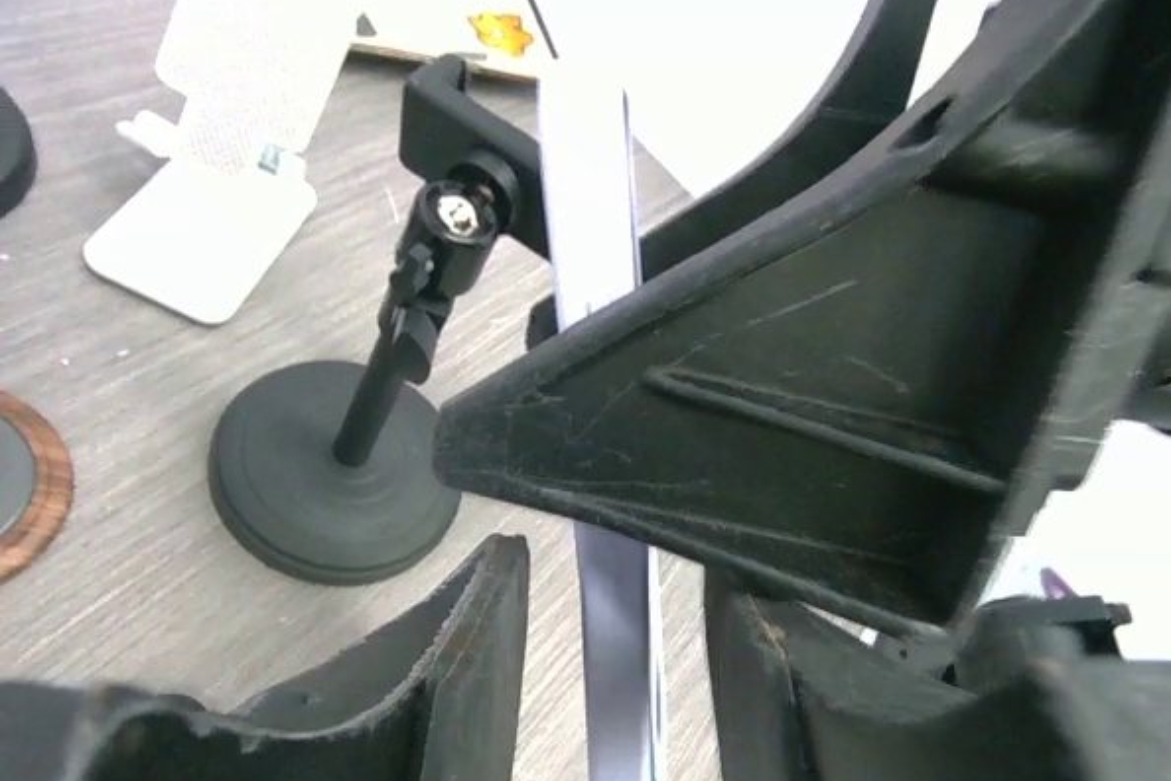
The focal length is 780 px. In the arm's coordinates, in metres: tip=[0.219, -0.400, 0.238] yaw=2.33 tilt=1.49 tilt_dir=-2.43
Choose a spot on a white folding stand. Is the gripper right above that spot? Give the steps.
White folding stand: pixel (251, 56)
Spot straight below the gripper: (615, 558)
Gap right in the image ≈ -0.120 m
Gap up in the image ≈ 0.264 m
Image right, in the arm's axes = (cos(yaw), sin(yaw)) = (cos(2.33), sin(2.33)) = (-0.688, 0.725)
Image up, in the arm's axes = (-sin(yaw), cos(yaw)) = (-0.725, -0.688)
Move = gap right · image right + gap up · image up = -0.120 · (-0.688, 0.725) + 0.264 · (-0.725, -0.688) = (-0.109, -0.269) m
Target = tip + move = (0.219, -0.400) + (-0.109, -0.269) = (0.110, -0.669) m
Length of the move = √((-0.109)² + (-0.269)²) = 0.290 m
Lined up (within 0.02 m)? 0.290 ≥ 0.02, so no
